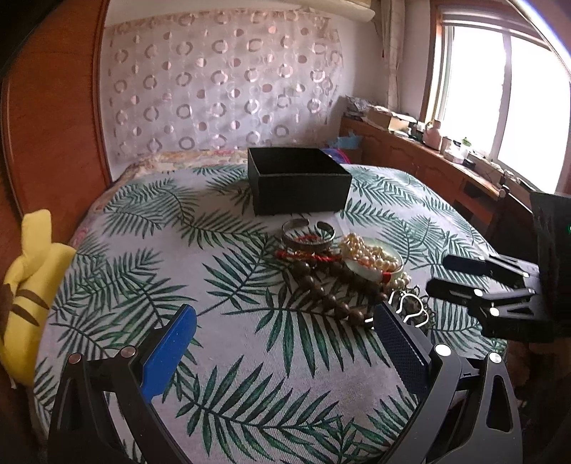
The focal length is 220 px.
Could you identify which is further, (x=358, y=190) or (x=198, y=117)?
(x=198, y=117)

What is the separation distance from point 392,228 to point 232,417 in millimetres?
296

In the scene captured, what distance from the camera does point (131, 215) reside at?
26.6cm

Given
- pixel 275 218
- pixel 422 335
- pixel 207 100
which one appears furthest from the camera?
pixel 207 100

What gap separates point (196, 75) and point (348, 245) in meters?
2.085

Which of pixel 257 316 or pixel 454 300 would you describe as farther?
pixel 257 316

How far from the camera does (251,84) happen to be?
1.612 metres

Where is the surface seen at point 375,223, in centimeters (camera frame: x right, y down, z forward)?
(12.9, -2.7, 29.4)

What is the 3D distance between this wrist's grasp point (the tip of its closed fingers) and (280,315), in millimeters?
52

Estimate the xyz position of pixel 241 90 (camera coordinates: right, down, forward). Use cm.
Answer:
(-39.9, -139.6, 162.6)

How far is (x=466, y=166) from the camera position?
1.087 meters

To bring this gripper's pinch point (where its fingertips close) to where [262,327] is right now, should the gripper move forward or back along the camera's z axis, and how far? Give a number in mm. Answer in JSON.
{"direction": "forward", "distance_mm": 35}

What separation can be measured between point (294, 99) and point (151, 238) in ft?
6.905

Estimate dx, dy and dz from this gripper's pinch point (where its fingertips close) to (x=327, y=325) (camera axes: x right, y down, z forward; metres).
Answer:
(0.035, 0.034, 0.040)

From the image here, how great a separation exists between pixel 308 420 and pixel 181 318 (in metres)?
0.106

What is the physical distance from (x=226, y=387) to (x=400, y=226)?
30.1 cm

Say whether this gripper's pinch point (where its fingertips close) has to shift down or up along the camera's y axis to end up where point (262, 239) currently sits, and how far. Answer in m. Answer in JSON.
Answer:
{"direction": "up", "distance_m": 0.038}

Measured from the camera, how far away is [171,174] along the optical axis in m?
0.377

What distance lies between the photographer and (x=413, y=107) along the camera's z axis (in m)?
1.533

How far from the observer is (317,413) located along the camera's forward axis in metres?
0.114

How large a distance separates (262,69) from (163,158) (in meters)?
1.252

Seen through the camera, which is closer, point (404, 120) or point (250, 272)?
point (250, 272)

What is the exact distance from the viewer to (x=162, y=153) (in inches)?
47.28

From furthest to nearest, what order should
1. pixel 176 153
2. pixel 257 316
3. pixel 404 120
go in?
pixel 404 120 → pixel 176 153 → pixel 257 316

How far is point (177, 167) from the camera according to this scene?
1106 mm

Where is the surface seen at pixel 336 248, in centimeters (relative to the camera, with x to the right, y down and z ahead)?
(5.9, 0.7, 24.6)

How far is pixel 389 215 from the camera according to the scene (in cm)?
31.6
